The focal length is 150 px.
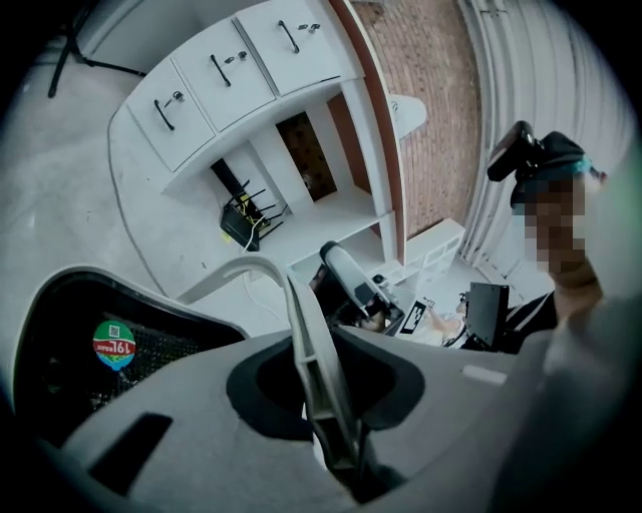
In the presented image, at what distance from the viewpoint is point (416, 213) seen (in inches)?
56.18

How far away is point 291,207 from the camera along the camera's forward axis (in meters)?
0.91

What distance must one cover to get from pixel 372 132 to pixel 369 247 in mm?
661

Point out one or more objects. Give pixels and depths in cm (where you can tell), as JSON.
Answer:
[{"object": "black router", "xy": [246, 219], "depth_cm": 79.0}, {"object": "white cabinet", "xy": [200, 91]}, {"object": "handle", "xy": [240, 268]}]

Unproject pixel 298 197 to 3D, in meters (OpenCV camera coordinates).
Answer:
(-0.138, -0.332, 0.876)

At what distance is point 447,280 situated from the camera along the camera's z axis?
220.7cm

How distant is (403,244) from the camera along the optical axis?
0.67 metres

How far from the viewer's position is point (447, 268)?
1.93 meters

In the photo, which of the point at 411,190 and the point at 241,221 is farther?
the point at 411,190

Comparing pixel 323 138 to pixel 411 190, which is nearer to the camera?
pixel 323 138

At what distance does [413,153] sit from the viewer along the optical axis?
0.99 meters

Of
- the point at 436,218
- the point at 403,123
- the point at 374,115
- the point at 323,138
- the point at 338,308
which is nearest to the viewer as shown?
the point at 338,308

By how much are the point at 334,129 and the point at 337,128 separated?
0.080 feet

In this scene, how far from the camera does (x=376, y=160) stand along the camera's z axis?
0.46m

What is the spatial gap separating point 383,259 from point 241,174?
38.22 inches

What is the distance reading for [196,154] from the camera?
0.31 metres

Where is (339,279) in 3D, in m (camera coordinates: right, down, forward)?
(0.019, 0.028, 0.158)

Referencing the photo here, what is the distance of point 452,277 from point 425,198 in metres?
1.84
